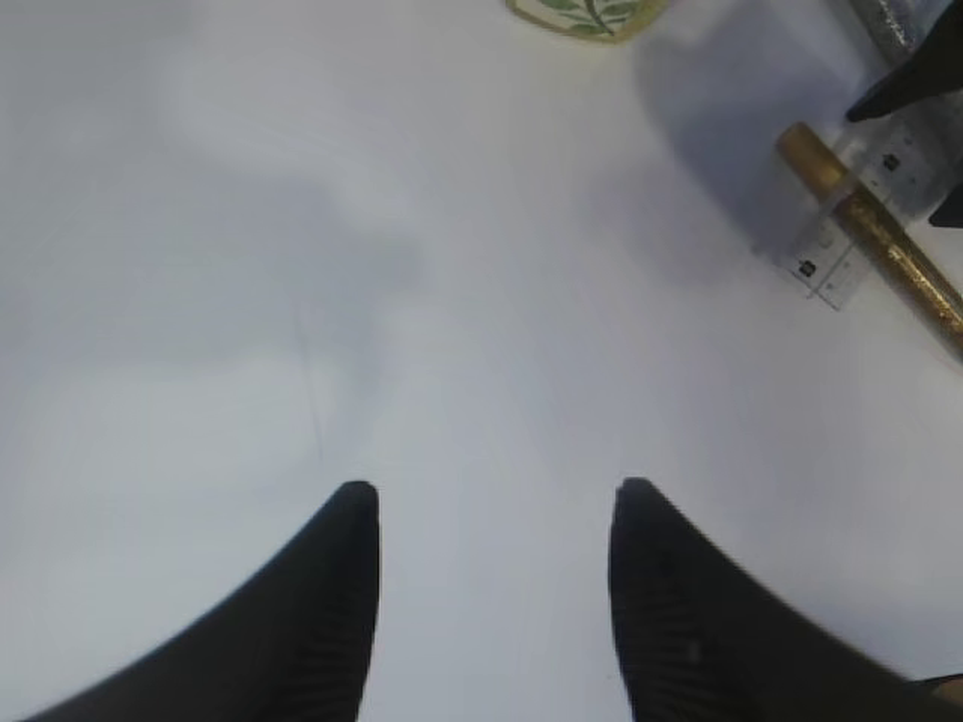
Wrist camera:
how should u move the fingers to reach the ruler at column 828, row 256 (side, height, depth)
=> 4.9 in right, then 0.1 in up, then 6.5 in forward
